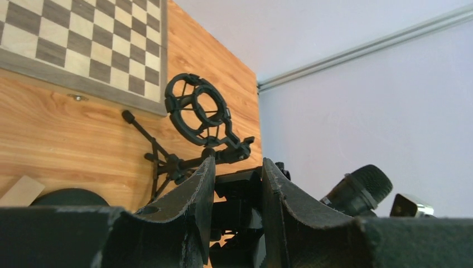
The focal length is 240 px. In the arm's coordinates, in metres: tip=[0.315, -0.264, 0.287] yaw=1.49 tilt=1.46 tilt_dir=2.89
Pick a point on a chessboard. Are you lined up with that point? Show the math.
Chessboard: at (83, 39)
Going straight down, the gripper lands at: (45, 208)
Offset right in the image ≈ -0.041 m, after correcting for the viewing angle (in raw pixels, the point is right of the landing spot)
Offset up in the image ≈ 0.228 m
Image right, in the arm's axes = (cos(yaw), sin(yaw)) = (cos(1.49), sin(1.49)) = (0.081, 0.997)
Image up, in the arm's axes = (-sin(yaw), cos(yaw)) = (-0.997, 0.081)
Move = offset right * image right + offset up * image up = -0.041 * (0.081, 0.997) + 0.228 * (-0.997, 0.081) = (-0.231, -0.022) m
Target = tip + move = (0.315, -0.264) + (-0.231, -0.022) = (0.084, -0.286) m
Length of the move = sqrt((-0.231)^2 + (-0.022)^2) = 0.232 m
Lined up (within 0.02 m)? 0.232 >= 0.02, so no
